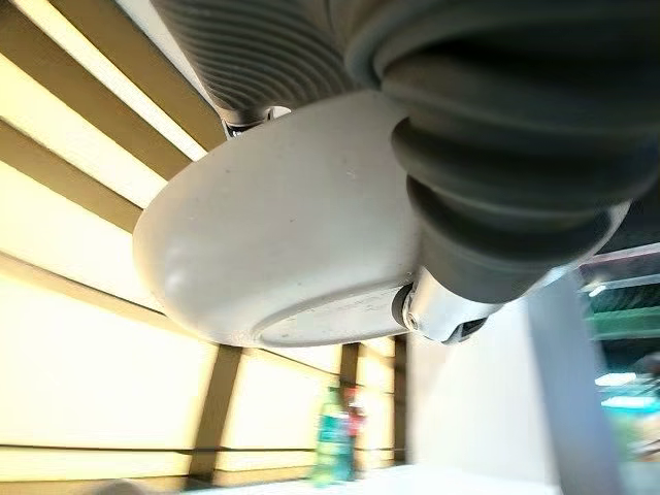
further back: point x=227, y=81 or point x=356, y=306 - Point x=356, y=306
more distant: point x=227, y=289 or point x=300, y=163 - Point x=227, y=289
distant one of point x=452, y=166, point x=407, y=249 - Point x=407, y=249
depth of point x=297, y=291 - 4.0 inches
